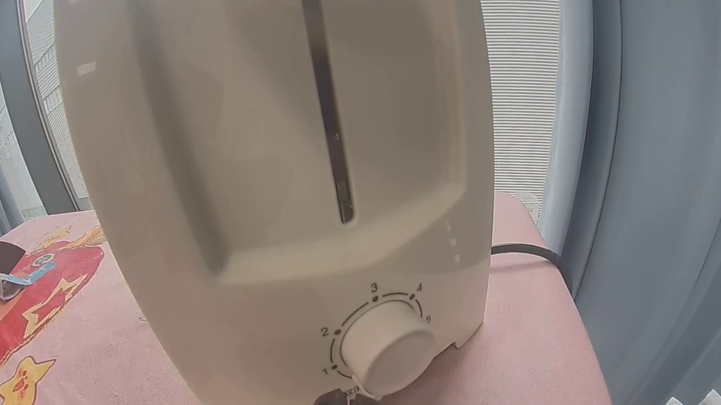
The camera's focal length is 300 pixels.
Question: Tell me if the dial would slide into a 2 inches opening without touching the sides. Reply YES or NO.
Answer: YES

